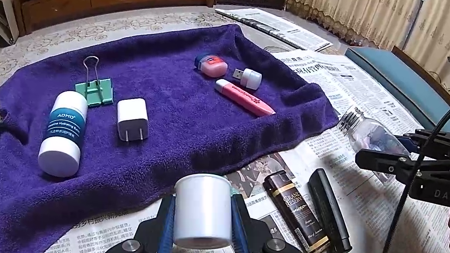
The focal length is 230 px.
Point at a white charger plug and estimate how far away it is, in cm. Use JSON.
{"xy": [131, 120], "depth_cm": 18.7}
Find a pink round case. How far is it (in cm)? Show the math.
Pixel: (212, 64)
Edge pixels: (200, 60), (226, 73)
Apparent span = sqrt((226 - 200)**2 + (73 - 60)**2) = 29 px
True span ~ 3.8 cm
Depth = focal length * true span / apparent span = 230 * 3.8 / 29 = 30.1 cm
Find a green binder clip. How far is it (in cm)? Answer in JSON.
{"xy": [94, 90], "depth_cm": 22.6}
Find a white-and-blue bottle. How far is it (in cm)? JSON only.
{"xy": [63, 133], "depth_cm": 15.8}
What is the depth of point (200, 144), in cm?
16.8
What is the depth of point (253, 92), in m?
0.280
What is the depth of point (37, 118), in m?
0.206
